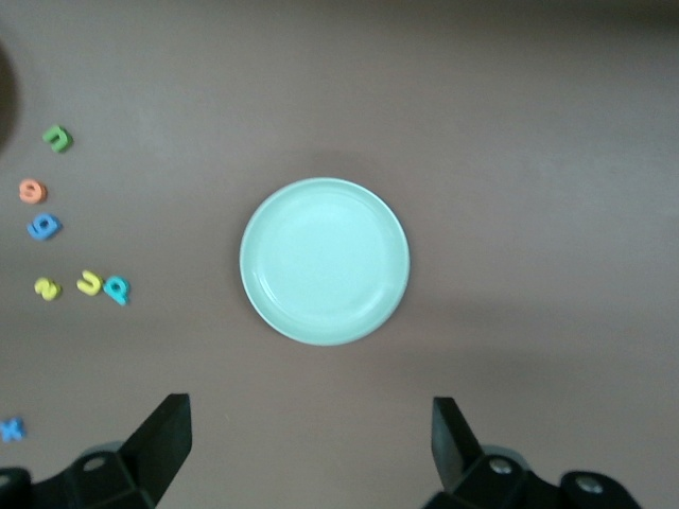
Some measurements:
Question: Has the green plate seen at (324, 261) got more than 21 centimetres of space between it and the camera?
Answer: yes

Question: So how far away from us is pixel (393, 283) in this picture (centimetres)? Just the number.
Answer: 50.3

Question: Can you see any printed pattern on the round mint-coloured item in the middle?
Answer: No, it looks plain, with just a rim around its edge.

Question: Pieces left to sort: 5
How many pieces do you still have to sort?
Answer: I still have 5 pieces left to sort.

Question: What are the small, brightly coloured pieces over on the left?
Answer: They look like small toy letters in several colours.

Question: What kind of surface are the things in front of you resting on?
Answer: A plain, flat greyish-brown surface.

